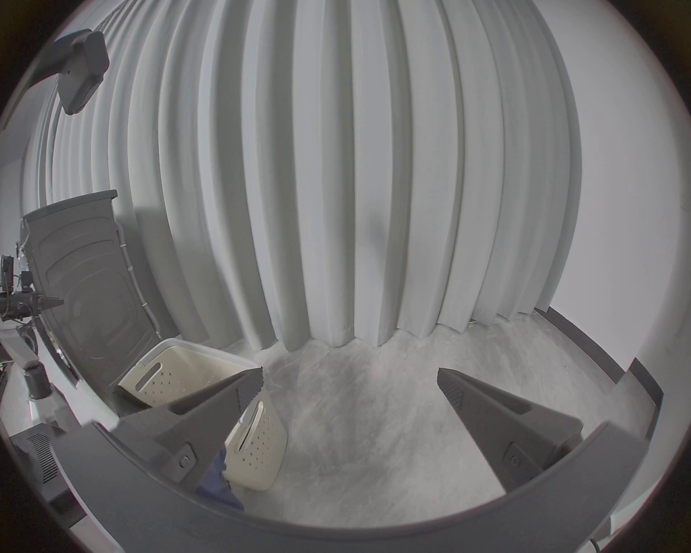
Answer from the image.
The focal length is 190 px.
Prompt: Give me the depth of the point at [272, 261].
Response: 25.0 inches

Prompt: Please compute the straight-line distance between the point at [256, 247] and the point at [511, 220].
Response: 43.3 inches

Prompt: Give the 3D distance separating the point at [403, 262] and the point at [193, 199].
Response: 34.9 inches

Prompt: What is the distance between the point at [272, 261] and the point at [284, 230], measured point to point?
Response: 4.6 inches

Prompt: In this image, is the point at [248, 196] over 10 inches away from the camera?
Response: Yep

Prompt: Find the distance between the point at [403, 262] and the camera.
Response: 29.9 inches

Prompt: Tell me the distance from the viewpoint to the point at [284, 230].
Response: 24.9 inches

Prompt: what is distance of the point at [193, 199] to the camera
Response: 22.7 inches

